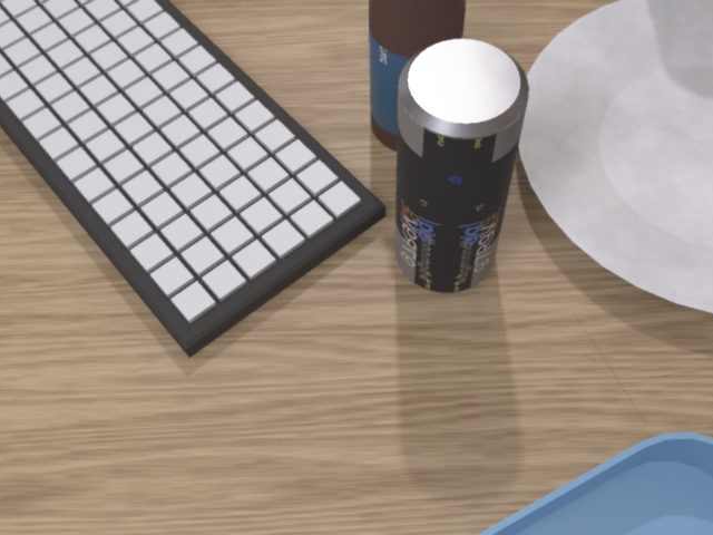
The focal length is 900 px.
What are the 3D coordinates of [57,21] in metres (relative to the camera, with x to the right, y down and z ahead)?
(-0.186, -0.152, 0.555)

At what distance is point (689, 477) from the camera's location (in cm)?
41.0

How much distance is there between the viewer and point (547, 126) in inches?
19.78

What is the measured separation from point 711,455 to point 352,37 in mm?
321

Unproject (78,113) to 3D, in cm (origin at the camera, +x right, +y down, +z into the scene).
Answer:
(-15.9, -8.8, 51.2)

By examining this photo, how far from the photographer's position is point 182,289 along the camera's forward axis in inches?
17.90

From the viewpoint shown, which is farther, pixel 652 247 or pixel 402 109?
pixel 652 247

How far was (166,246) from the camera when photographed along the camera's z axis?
1.524ft

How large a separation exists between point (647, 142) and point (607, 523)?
0.721 ft

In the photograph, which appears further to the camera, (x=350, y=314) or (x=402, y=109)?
(x=350, y=314)

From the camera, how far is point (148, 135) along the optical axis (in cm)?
50.6

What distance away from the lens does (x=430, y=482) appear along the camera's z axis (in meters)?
0.415

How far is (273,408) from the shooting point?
1.429 feet

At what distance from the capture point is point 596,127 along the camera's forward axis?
513 mm

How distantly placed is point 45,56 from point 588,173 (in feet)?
1.075

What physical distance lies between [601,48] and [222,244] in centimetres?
25.4

